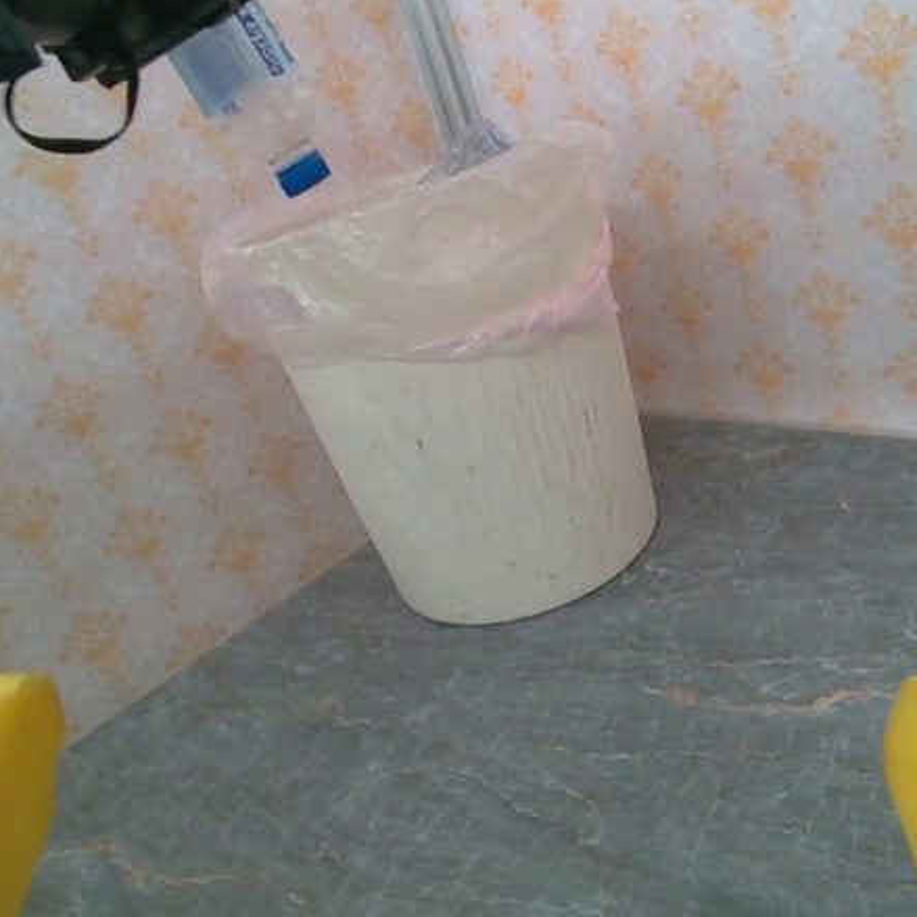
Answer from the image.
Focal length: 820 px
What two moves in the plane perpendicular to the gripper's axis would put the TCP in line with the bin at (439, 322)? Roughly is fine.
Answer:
2 cm to the left and 9 cm down
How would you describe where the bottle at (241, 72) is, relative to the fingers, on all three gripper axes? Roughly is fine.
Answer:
12 cm to the left, 4 cm up and 40 cm forward
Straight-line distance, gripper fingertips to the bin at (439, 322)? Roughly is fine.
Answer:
about 39 cm
